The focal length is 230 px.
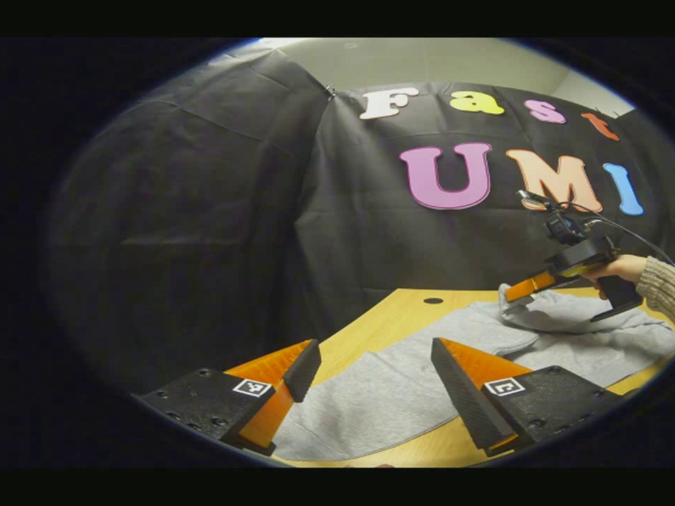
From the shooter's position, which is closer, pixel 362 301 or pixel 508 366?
pixel 508 366

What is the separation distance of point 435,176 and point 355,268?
46.1 centimetres

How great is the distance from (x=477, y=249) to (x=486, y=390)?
0.701 m

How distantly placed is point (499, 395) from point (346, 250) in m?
0.756

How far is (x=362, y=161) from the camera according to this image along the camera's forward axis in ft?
2.558

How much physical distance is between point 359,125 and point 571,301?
3.194 feet

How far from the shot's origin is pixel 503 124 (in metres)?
0.533

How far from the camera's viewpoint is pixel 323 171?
0.834 meters

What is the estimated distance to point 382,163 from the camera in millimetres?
752

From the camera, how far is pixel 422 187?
27.03 inches

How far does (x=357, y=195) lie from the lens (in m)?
0.789

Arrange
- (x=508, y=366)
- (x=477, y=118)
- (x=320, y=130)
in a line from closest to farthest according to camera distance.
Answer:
1. (x=508, y=366)
2. (x=477, y=118)
3. (x=320, y=130)

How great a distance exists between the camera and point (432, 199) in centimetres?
67.5

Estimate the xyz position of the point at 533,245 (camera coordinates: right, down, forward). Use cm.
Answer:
(64.3, -3.6, 53.7)

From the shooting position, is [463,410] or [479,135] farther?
[479,135]

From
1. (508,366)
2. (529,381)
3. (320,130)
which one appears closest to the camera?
(529,381)

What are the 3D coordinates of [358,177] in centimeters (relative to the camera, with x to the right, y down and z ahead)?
(6.7, -31.7, 78.6)

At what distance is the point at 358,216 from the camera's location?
2.583 feet

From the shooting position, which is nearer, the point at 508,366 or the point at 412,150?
the point at 508,366

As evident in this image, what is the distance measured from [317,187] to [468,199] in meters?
0.556

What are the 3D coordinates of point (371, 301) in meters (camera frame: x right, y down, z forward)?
(0.120, 0.198, 0.787)

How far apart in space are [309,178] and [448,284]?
2.271 ft

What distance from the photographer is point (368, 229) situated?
2.549 ft
